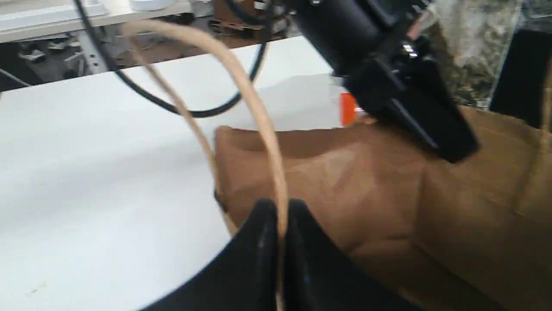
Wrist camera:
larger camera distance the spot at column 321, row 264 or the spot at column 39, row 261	The spot at column 39, row 261
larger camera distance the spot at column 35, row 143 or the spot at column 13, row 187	The spot at column 35, row 143
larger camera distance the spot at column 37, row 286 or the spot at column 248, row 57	The spot at column 248, row 57
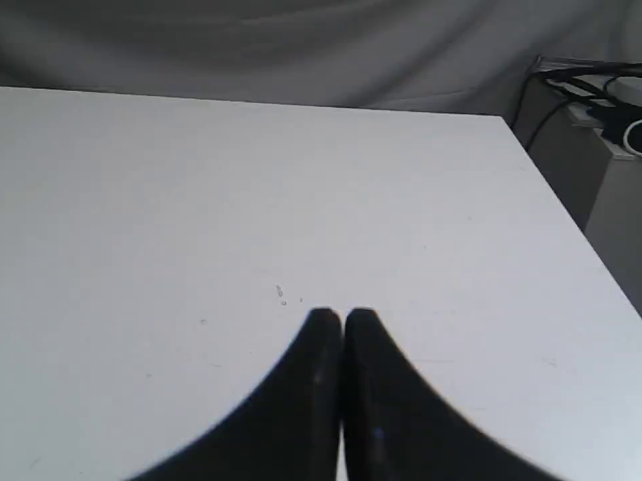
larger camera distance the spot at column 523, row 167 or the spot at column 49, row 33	The spot at column 49, row 33
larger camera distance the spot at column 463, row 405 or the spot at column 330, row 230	The spot at column 330, row 230
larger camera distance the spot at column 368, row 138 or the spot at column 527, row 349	The spot at column 368, row 138
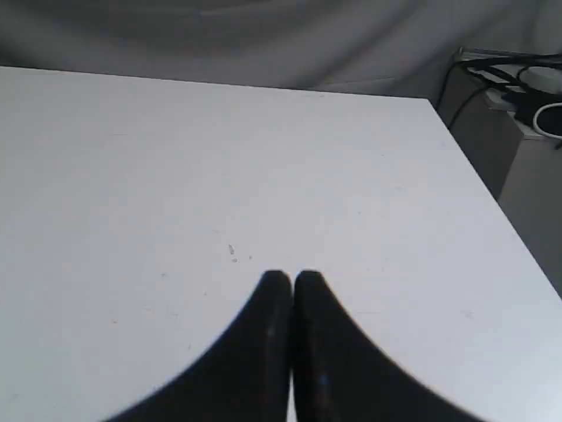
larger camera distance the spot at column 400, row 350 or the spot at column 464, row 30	The spot at column 464, row 30
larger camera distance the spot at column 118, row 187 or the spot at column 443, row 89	The spot at column 443, row 89
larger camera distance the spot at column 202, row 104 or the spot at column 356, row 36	The spot at column 356, row 36
